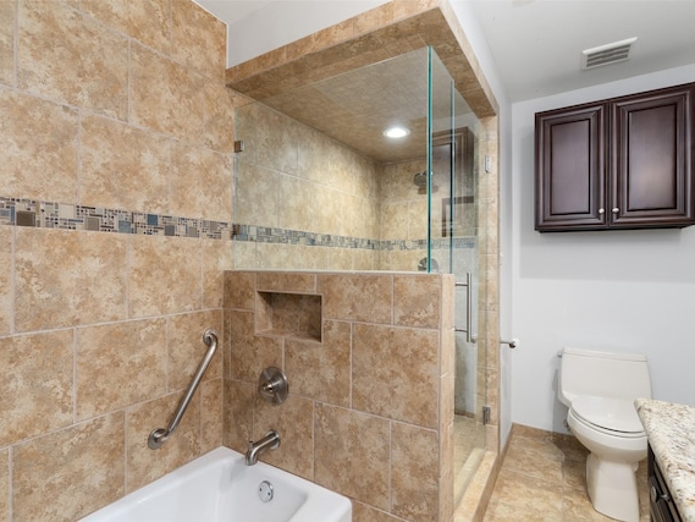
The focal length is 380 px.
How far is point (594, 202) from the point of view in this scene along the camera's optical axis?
235 centimetres

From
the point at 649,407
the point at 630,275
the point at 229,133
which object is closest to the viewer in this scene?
the point at 649,407

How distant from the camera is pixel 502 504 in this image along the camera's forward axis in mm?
2043

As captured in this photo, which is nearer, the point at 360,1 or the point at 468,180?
the point at 360,1

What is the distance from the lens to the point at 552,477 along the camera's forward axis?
230cm

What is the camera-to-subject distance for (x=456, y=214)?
1650mm

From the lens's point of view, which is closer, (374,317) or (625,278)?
(374,317)

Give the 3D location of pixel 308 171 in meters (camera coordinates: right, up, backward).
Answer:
(-0.20, 0.45, -1.90)

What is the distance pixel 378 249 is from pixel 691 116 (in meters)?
1.96

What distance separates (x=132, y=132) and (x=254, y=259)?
73 centimetres

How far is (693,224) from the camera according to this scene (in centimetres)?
216

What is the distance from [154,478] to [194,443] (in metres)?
0.20

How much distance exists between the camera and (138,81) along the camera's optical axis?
1.44 meters

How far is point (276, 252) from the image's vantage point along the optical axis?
181 cm

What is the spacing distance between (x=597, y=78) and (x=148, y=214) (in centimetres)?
280

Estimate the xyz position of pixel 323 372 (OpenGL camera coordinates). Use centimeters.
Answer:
(-10, -44, -150)

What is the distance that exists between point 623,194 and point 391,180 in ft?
5.11

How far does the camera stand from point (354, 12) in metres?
1.51

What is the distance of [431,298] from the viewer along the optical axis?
50.7 inches

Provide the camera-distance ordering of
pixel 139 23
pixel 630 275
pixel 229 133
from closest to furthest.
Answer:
pixel 139 23 < pixel 229 133 < pixel 630 275

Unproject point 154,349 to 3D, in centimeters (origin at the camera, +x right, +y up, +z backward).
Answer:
(-77, -35, -149)

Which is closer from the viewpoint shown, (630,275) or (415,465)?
(415,465)

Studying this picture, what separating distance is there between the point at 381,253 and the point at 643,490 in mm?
2106
